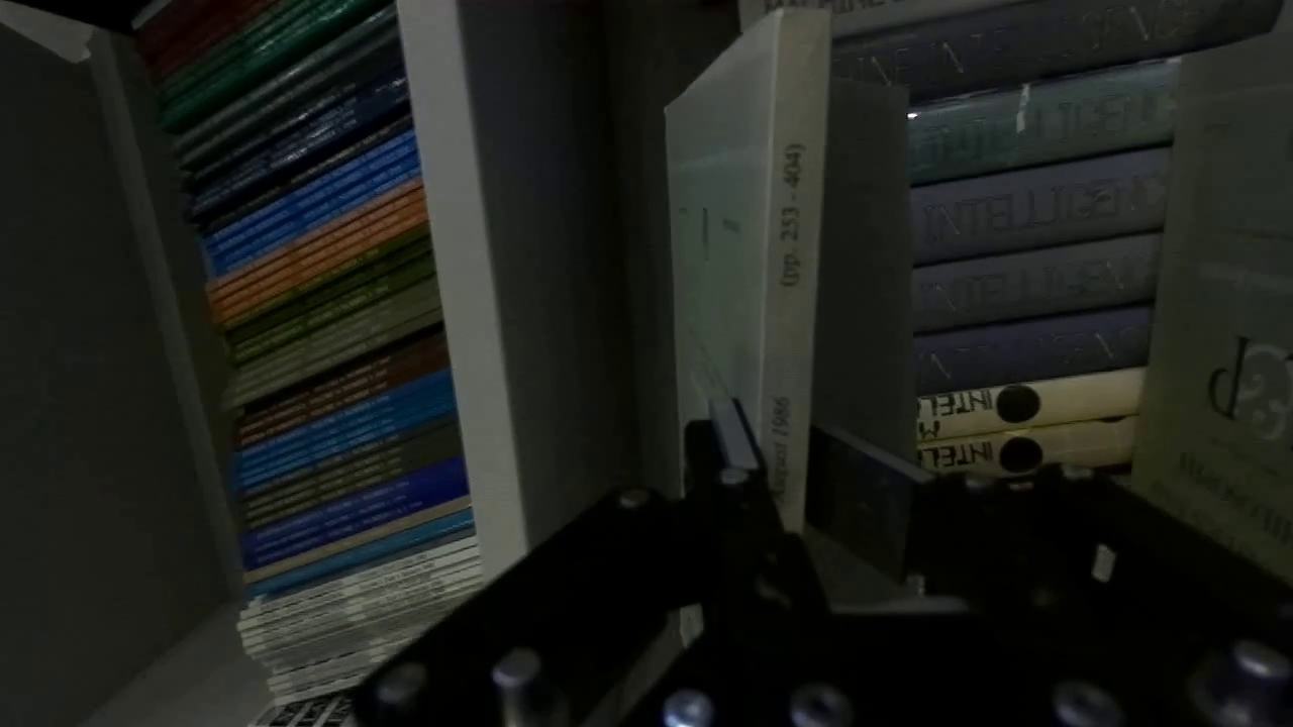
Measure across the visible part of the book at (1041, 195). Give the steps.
Real size ≈ 4.1 cm
Edges: (1037, 168), (1048, 244)
Size in pixels = √((1048 − 1037)² + (244 − 168)²) = 77 px
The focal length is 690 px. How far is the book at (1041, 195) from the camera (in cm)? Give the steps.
Distance from the camera = focal length × real size / size in pixels = 690 × 4.1 / 77 = 36.7 cm
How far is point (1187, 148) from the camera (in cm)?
33.1
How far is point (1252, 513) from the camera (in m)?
0.28
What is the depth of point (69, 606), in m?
0.53
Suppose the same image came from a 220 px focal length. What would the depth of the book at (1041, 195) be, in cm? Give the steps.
Distance from the camera = focal length × real size / size in pixels = 220 × 4.1 / 77 = 11.7 cm
